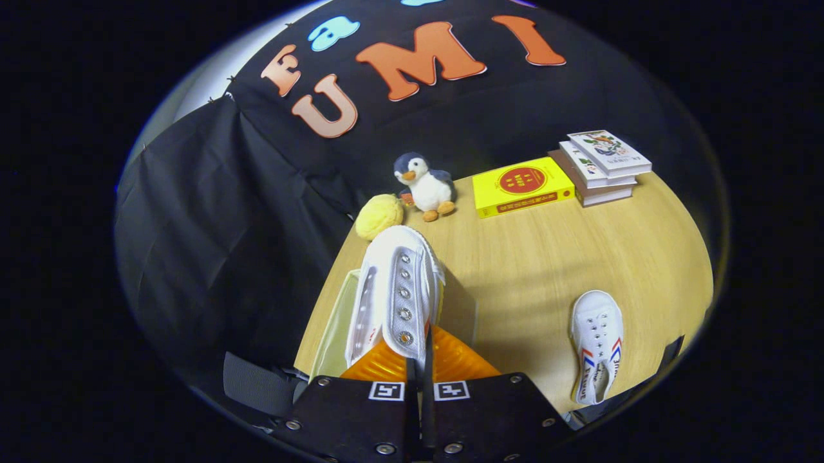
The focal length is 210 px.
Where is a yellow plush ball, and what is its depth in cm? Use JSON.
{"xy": [378, 215], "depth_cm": 63.0}
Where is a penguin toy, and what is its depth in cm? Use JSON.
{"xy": [425, 185], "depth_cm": 59.1}
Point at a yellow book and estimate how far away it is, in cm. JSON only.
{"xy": [521, 187], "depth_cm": 49.3}
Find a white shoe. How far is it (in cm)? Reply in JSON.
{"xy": [396, 289], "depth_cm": 13.3}
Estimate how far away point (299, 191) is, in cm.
98.1
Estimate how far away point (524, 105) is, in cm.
49.9
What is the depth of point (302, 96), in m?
0.617
